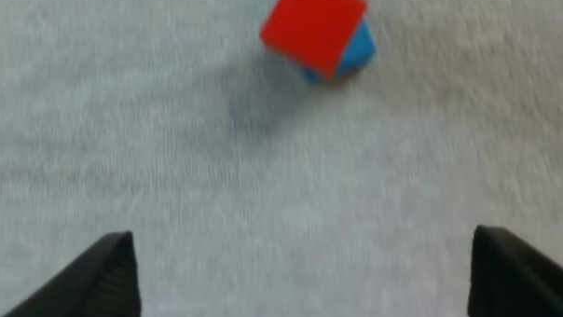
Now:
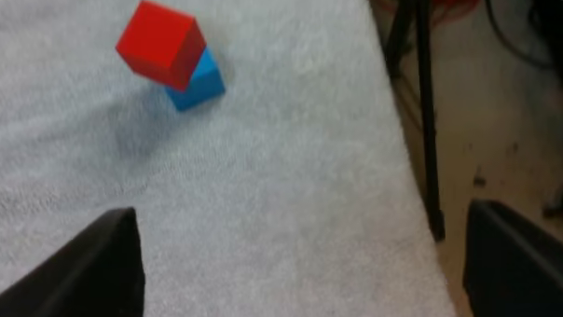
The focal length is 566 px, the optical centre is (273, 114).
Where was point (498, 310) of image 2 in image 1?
on the gripper
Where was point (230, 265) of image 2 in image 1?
[360, 275]
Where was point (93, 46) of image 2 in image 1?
out of view
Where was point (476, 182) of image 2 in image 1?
hidden
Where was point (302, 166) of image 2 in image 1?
[455, 167]
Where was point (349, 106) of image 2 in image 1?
[523, 95]
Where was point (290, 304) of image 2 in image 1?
out of view
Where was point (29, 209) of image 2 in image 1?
[130, 185]
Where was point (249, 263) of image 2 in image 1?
[382, 275]
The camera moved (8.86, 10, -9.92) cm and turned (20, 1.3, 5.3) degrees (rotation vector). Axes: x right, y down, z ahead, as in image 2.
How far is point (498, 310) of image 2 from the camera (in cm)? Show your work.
In image 1: it moves with the camera, so can't triangulate
Depth: about 10.0 cm
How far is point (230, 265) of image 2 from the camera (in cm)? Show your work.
In image 1: (360, 275)
Lens distortion: small
With the camera's turn undone = (360, 275) rotated by (-20, -1.3, -5.3) degrees = (389, 511)
Parallax in y = 511 - 265 = 246 px
Pixels from centre = 511 - 114 = 397 px
Depth = (focal length * move down - pixels from centre * move ahead) / parallax = (566 * 10 - 397 * (-9.92)) / 246 = (5660 - (-3938.24)) / 246 = 9598.24 / 246 = 39.0 cm
